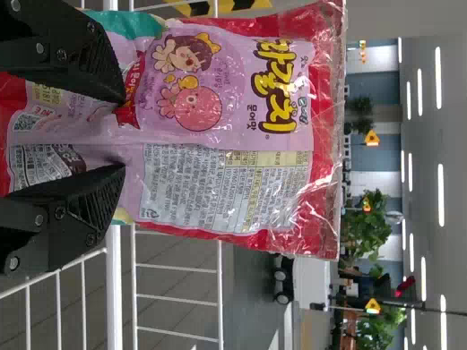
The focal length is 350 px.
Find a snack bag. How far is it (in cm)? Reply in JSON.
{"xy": [220, 136], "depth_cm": 19.3}
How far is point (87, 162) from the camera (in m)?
0.187
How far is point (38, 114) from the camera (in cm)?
19.1
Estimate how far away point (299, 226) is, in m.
0.230
